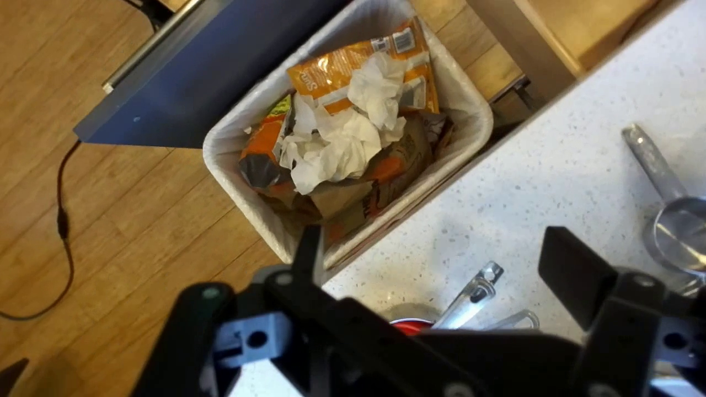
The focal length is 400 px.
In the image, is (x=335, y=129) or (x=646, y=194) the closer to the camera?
(x=646, y=194)

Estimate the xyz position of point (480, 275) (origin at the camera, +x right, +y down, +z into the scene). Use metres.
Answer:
(0.106, 0.064, 0.341)

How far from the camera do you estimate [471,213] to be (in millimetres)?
366

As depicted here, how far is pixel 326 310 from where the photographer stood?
96 millimetres

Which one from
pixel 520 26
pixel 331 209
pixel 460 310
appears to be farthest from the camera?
pixel 331 209

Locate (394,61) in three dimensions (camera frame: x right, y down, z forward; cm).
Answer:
(5.4, -19.3, 56.3)

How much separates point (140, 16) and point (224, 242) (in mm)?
793

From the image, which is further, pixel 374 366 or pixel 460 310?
pixel 460 310

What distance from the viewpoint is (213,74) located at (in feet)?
1.714

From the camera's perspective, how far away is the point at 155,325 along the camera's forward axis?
1.453 m

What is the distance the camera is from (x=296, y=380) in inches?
4.18

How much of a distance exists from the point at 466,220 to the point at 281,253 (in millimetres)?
334

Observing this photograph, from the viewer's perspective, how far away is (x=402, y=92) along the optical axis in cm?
58.9

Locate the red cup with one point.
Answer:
(411, 327)

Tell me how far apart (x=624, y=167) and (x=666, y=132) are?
4.3cm

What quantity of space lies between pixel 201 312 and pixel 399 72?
0.520m

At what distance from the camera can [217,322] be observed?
0.325ft

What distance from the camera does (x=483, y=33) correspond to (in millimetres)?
1222

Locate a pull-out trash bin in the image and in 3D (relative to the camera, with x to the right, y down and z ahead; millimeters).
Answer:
(226, 144), at (-203, -87, 633)
